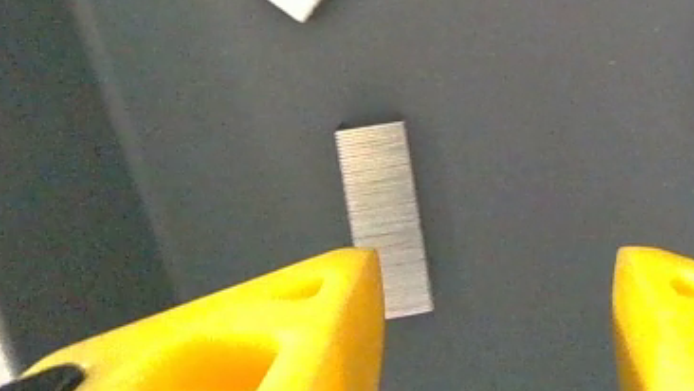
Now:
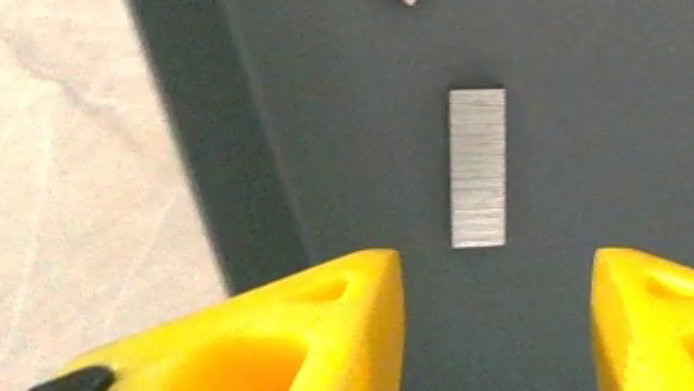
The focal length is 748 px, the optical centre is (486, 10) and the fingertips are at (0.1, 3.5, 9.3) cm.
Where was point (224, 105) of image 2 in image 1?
[79, 141]
